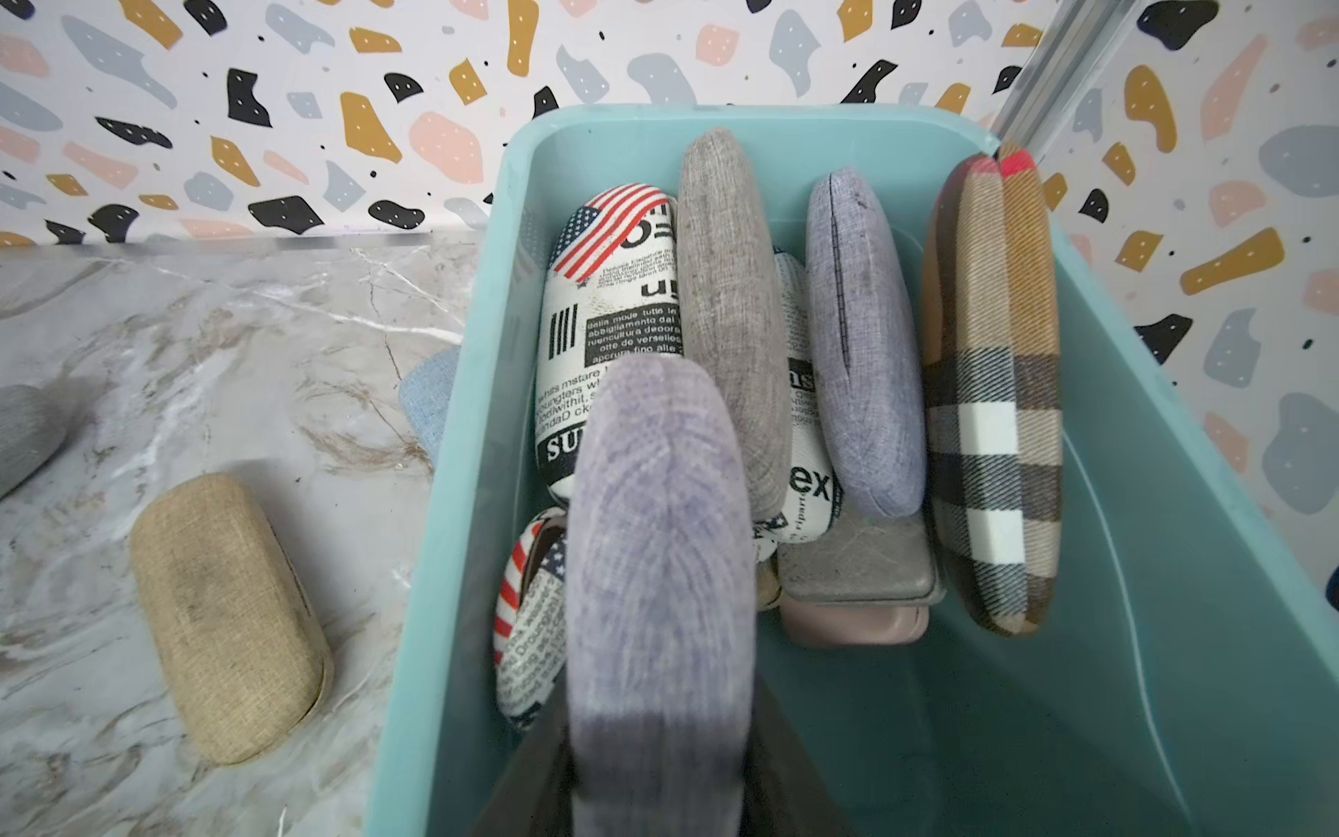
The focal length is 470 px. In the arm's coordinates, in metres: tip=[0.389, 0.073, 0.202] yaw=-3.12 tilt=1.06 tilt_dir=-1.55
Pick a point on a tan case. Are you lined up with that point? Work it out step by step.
Tan case: pixel (244, 649)
Going straight down, the gripper lands at: (662, 684)
Offset right in the image ~ -0.207 m
Offset up in the image ~ 0.026 m
Image right, in the arm's axes = (cos(yaw), sin(yaw)) = (cos(-3.12), sin(-3.12)) = (-1.000, -0.022)
Image up, in the arm's axes = (-sin(yaw), cos(yaw)) = (0.022, -1.000)
Move = offset right * image right + offset up * image up = -0.207 * (-1.000, -0.022) + 0.026 * (0.022, -1.000) = (0.208, -0.021) m
New position = tip + move = (0.389, 0.073) + (0.208, -0.021) = (0.597, 0.052) m
Length of the move = sqrt(0.208**2 + (-0.021)**2) = 0.209 m
Lined up (within 0.02 m)? 0.209 >= 0.02, so no
